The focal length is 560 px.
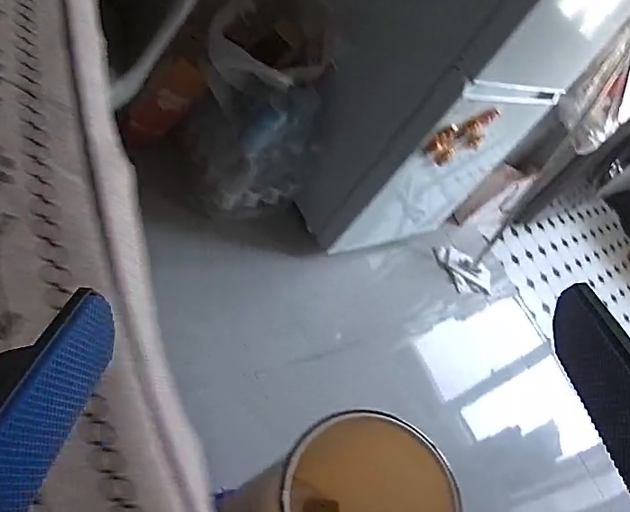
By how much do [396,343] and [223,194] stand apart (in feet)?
1.771

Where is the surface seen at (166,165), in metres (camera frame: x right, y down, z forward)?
(-0.351, -0.205, 1.265)

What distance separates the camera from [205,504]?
219 millimetres

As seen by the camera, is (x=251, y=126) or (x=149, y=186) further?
(x=149, y=186)

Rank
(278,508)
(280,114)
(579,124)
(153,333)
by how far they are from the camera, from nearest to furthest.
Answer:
(153,333)
(278,508)
(280,114)
(579,124)

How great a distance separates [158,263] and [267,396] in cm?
34.7

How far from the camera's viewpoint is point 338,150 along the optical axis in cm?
123.6

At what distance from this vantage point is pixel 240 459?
0.980 m

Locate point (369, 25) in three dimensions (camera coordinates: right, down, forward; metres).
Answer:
(0.115, -0.484, 1.099)

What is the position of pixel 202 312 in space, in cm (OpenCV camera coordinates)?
(-22.7, 11.9, 111.6)

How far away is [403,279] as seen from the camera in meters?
1.470

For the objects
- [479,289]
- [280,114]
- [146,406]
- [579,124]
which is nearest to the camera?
[146,406]

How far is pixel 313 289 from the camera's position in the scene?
1.295 metres

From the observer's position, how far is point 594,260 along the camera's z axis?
209.9cm

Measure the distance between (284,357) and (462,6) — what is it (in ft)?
2.573

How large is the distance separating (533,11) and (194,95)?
727 mm

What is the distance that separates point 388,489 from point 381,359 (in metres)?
0.570

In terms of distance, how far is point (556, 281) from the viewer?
1849 mm

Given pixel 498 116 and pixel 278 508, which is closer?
pixel 278 508

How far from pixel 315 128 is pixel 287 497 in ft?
2.808

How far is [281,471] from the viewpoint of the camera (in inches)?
22.91

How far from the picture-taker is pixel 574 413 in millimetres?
1506

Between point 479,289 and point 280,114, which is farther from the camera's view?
point 479,289
